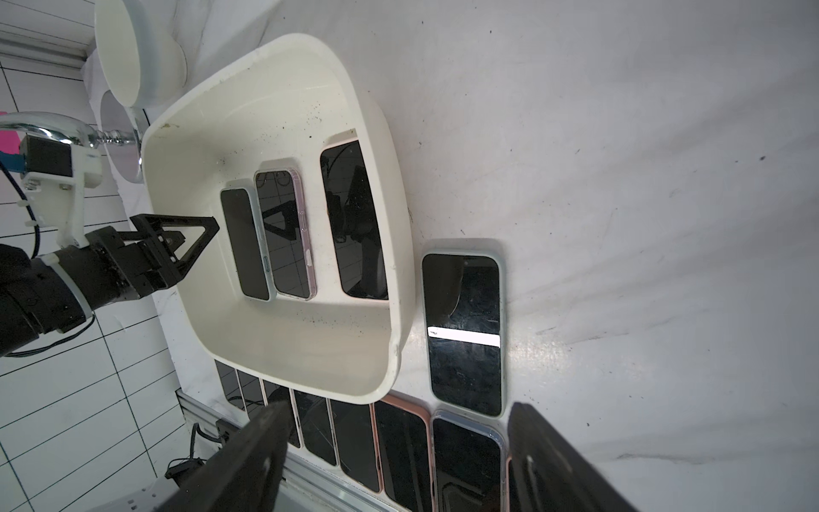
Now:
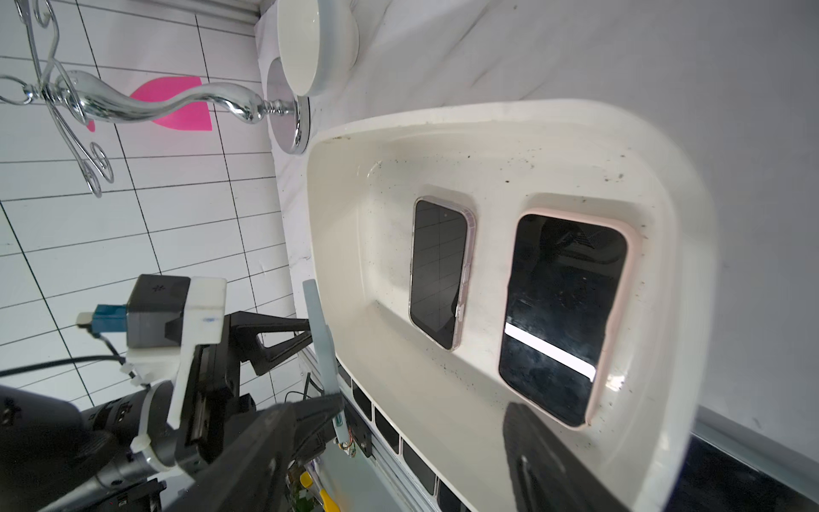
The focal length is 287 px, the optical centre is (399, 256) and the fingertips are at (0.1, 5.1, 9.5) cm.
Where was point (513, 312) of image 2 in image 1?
[335, 232]
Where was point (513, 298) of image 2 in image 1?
[332, 220]
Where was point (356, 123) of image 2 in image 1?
[173, 105]
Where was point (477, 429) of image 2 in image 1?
[349, 349]
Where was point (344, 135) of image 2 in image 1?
[169, 121]
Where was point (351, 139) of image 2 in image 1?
[180, 127]
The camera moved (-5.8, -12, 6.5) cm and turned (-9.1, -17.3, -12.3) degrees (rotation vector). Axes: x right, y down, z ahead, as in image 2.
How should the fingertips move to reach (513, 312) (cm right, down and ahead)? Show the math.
In image 1: (335, 232)
Lens distortion: small
Without the rotation = (335, 232) rotated by (9.1, 17.3, 12.3) degrees = (433, 182)
Parallax in y = 182 − 312 = -130 px
Pixels from centre = 182 − 256 = -74 px
Depth = (focal length × move down − pixels from centre × move ahead) / parallax = (287 × (-12) − (-74) × 6.5) / (-130) = (-3444 − (-481)) / (-130) = -2963 / (-130) = 22.8 cm
Right of the camera ≈ 9.1 cm
Down from the camera ≈ 4.2 cm
Offset = (right, down, depth) − fingertips = (9.1, 4.2, 22.8) − (0.1, 5.1, 9.5) = (9.0, -0.9, 13.3) cm
Between the fingers? no
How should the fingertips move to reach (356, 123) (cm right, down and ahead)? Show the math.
In image 1: (173, 105)
Lens distortion: small
Without the rotation = (173, 105) rotated by (9.1, 17.3, 12.3) degrees = (311, 36)
Parallax in y = 36 − 123 = -87 px
Pixels from centre = 36 − 256 = -220 px
Depth = (focal length × move down − pixels from centre × move ahead) / parallax = (287 × (-12) − (-220) × 6.5) / (-87) = (-3444 − (-1430)) / (-87) = -2014 / (-87) = 23.1 cm
Right of the camera ≈ -3.4 cm
Down from the camera ≈ -10.0 cm
Offset = (right, down, depth) − fingertips = (-3.4, -10.0, 23.1) − (0.1, 5.1, 9.5) = (-3.5, -15.1, 13.6) cm
Between the fingers? no
